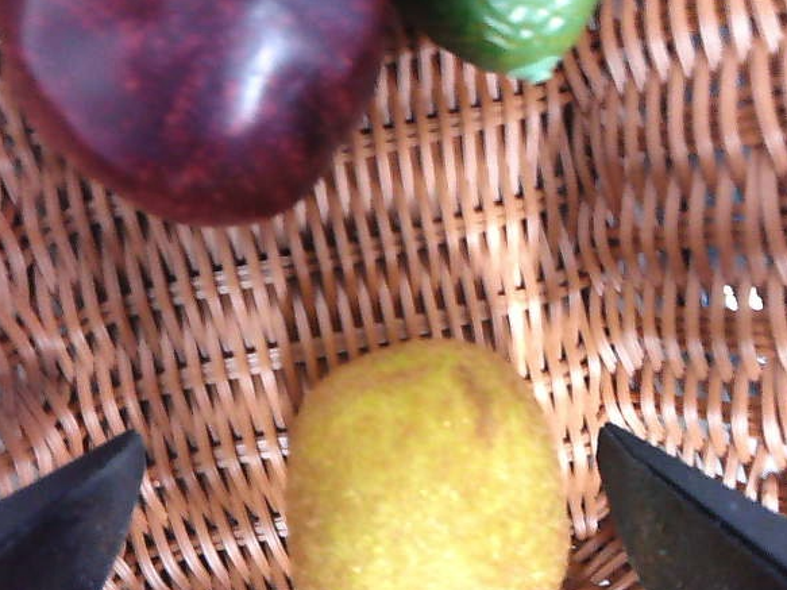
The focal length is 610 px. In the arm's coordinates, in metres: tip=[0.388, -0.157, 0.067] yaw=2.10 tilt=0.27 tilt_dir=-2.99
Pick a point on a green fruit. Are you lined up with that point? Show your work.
Green fruit: at (505, 12)
Going straight down, the gripper lands at: (378, 443)
Offset right in the image ~ 0.021 m
Offset up in the image ~ 0.079 m
Image right, in the arm's axes = (cos(yaw), sin(yaw)) = (cos(2.10), sin(2.10)) = (-0.505, 0.863)
Image up, in the arm's axes = (-sin(yaw), cos(yaw)) = (-0.863, -0.505)
Move = offset right * image right + offset up * image up = 0.021 * (-0.505, 0.863) + 0.079 * (-0.863, -0.505) = (-0.079, -0.022) m
Target = tip + move = (0.388, -0.157) + (-0.079, -0.022) = (0.309, -0.179) m
Length of the move = sqrt((-0.079)**2 + (-0.022)**2) = 0.082 m
Lined up (within 0.02 m)? 0.082 >= 0.02, so no
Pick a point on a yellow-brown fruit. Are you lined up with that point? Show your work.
Yellow-brown fruit: at (424, 492)
Going straight down, the gripper lands at: (378, 443)
Offset right in the image ~ 0.007 m
Offset up in the image ~ -0.003 m
Image right, in the arm's axes = (cos(yaw), sin(yaw)) = (cos(2.10), sin(2.10)) = (-0.505, 0.863)
Image up, in the arm's axes = (-sin(yaw), cos(yaw)) = (-0.863, -0.505)
Move = offset right * image right + offset up * image up = 0.007 * (-0.505, 0.863) + (-0.003) * (-0.863, -0.505) = (-0.001, 0.008) m
Target = tip + move = (0.388, -0.157) + (-0.001, 0.008) = (0.387, -0.149) m
Length of the move = sqrt((-0.001)**2 + 0.008**2) = 0.008 m
Lined up (within 0.02 m)? 0.008 < 0.02, so yes
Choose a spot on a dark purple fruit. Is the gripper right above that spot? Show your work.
Dark purple fruit: at (188, 80)
Going straight down, the gripper lands at: (378, 443)
Offset right in the image ~ -0.029 m
Offset up in the image ~ 0.063 m
Image right, in the arm's axes = (cos(yaw), sin(yaw)) = (cos(2.10), sin(2.10)) = (-0.505, 0.863)
Image up, in the arm's axes = (-sin(yaw), cos(yaw)) = (-0.863, -0.505)
Move = offset right * image right + offset up * image up = -0.029 * (-0.505, 0.863) + 0.063 * (-0.863, -0.505) = (-0.040, -0.057) m
Target = tip + move = (0.388, -0.157) + (-0.040, -0.057) = (0.348, -0.214) m
Length of the move = sqrt((-0.040)**2 + (-0.057)**2) = 0.070 m
Lined up (within 0.02 m)? 0.070 >= 0.02, so no
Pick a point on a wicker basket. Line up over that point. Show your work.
Wicker basket: at (471, 242)
Going straight down, the gripper lands at: (378, 443)
Offset right in the image ~ 0.027 m
Offset up in the image ~ 0.040 m
Image right, in the arm's axes = (cos(yaw), sin(yaw)) = (cos(2.10), sin(2.10)) = (-0.505, 0.863)
Image up, in the arm's axes = (-sin(yaw), cos(yaw)) = (-0.863, -0.505)
Move = offset right * image right + offset up * image up = 0.027 * (-0.505, 0.863) + 0.040 * (-0.863, -0.505) = (-0.048, 0.003) m
Target = tip + move = (0.388, -0.157) + (-0.048, 0.003) = (0.340, -0.154) m
Length of the move = sqrt((-0.048)**2 + 0.003**2) = 0.048 m
Lined up to begin with (within 0.02 m)? 0.048 >= 0.02, so no
